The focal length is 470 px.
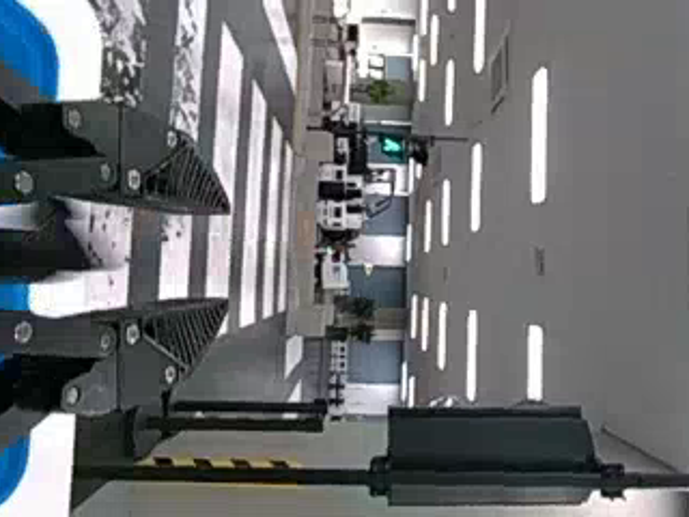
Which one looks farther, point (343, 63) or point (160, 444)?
point (343, 63)

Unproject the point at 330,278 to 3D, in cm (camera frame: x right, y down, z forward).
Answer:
(-20.3, 31.8, 728.2)

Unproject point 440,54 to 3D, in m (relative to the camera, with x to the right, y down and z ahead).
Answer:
(1.688, -3.577, 8.041)

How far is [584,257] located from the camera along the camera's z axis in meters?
3.159

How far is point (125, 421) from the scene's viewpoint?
208.4cm

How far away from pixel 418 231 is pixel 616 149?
6.047m

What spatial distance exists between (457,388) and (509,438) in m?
5.168

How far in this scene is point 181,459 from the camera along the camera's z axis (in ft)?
7.247

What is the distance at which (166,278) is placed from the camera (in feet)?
8.078

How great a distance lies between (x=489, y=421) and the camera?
5.110ft

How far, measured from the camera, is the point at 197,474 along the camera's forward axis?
4.902 ft

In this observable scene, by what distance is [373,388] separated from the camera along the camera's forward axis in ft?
29.693

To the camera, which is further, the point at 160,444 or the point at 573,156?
the point at 573,156

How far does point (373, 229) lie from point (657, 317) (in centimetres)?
684.1

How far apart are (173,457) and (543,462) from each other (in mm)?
1692

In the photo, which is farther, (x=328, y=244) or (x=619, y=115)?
(x=328, y=244)

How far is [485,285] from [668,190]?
331.8 centimetres

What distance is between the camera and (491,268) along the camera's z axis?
530.7 cm

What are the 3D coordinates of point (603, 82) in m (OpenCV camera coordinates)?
(1.735, -1.176, 2.980)

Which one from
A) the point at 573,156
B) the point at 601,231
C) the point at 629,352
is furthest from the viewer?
the point at 573,156

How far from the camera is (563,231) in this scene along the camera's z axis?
350.2 centimetres

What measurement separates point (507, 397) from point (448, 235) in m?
3.416

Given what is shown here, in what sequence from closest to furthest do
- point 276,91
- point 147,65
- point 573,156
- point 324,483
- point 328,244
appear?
point 324,483 → point 147,65 → point 573,156 → point 276,91 → point 328,244
